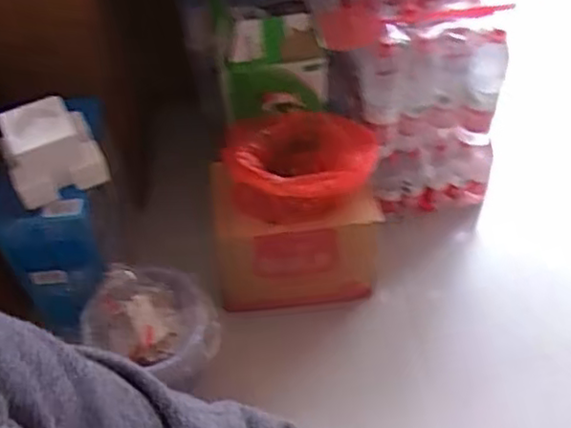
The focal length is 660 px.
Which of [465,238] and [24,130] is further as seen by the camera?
[465,238]

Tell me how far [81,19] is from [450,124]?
34.76 inches

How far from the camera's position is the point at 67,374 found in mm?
270

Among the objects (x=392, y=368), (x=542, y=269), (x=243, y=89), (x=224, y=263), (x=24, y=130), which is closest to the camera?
(x=24, y=130)

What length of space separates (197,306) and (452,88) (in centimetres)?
76.0

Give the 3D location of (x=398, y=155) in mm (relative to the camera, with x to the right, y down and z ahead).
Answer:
(286, -149, 1689)

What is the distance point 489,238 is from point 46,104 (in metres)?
1.341

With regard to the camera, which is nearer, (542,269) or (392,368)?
(542,269)

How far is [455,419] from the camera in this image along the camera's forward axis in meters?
2.056

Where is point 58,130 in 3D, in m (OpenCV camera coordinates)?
(-0.445, -0.164, 1.286)

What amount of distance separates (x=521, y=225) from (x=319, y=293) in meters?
0.715

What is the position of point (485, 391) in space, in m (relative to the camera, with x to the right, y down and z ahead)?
(0.606, 0.539, 2.027)

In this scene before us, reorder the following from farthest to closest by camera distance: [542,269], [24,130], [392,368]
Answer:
[392,368], [542,269], [24,130]

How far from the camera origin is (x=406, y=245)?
2.029 m

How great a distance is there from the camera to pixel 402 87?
1531 mm

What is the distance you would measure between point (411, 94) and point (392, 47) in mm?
143

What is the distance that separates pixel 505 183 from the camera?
1.912 m

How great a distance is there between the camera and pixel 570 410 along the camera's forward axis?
1924mm

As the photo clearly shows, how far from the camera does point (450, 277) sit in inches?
83.48

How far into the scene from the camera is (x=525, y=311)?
199.5 centimetres

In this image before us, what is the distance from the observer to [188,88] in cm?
150.0

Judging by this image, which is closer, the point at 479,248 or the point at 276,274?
the point at 276,274

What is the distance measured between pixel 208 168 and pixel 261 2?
0.423m
